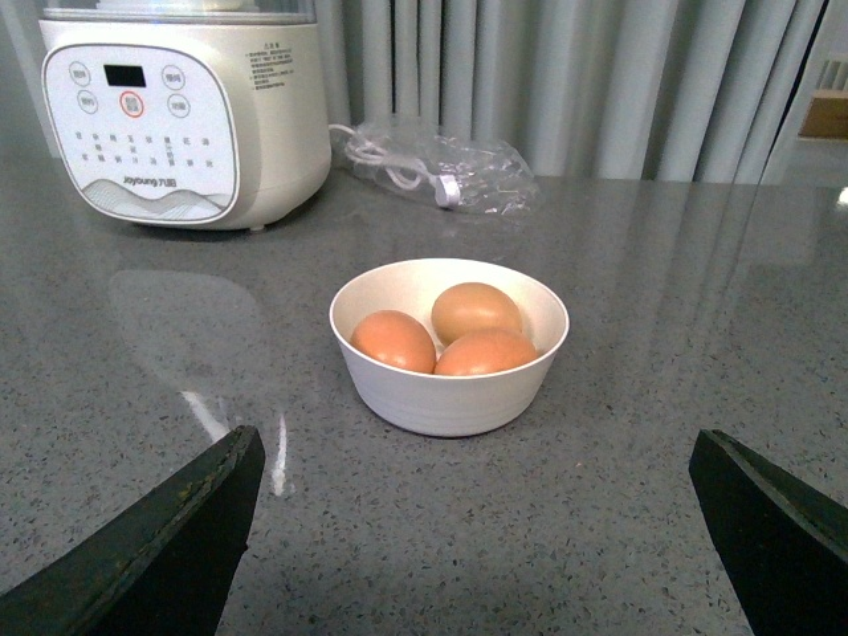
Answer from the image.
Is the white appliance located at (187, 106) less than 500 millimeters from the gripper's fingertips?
yes
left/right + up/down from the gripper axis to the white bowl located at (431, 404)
The in-plane displacement from the gripper axis to the white bowl located at (431, 404) amounts to 0.6 centimeters left and 7.8 centimeters down.
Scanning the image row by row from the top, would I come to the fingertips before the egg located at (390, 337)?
No.
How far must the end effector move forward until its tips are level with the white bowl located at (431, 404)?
Roughly 10.8 centimeters.
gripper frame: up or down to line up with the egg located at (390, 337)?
In the gripper's own frame, pointing straight at the egg located at (390, 337) requires the gripper to move down.
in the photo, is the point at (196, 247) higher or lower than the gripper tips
The point at (196, 247) is higher in the photo.
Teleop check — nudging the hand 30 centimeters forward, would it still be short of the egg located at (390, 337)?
no
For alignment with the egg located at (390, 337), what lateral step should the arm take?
2.5 centimeters left to line up with the egg located at (390, 337).
